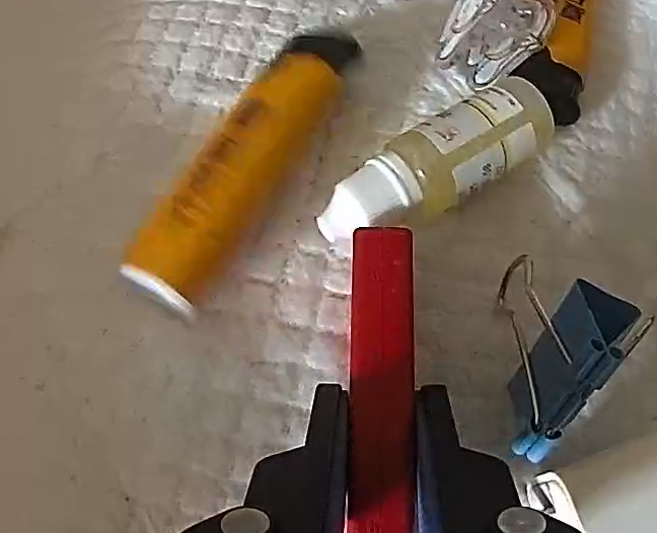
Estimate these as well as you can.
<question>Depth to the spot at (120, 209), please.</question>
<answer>I'd say 0.149 m.</answer>
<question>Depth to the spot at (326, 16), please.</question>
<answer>I'd say 0.174 m.</answer>
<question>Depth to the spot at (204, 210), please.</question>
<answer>I'd say 0.135 m.</answer>
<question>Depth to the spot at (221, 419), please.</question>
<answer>I'd say 0.129 m.</answer>
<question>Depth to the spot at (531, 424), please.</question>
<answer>I'd say 0.118 m.</answer>
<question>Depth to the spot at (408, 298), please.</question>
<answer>I'd say 0.120 m.</answer>
